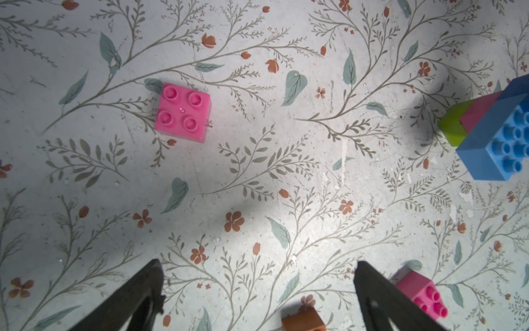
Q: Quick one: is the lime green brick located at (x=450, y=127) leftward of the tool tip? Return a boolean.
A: False
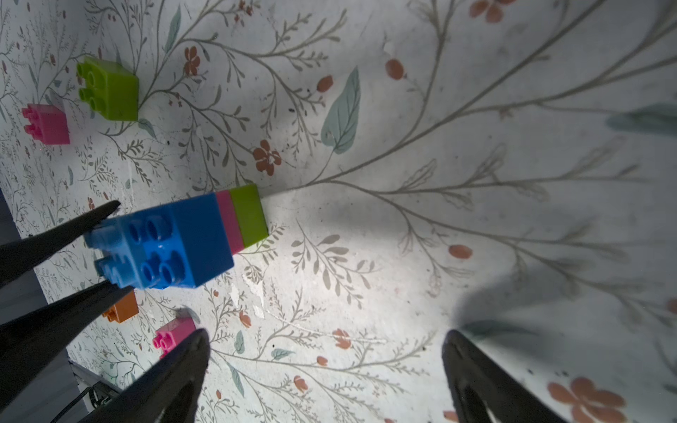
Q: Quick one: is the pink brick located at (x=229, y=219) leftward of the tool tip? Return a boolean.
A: True
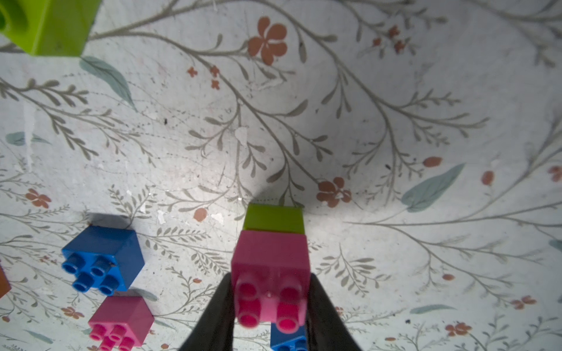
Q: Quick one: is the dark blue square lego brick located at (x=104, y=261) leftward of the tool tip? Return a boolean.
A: True
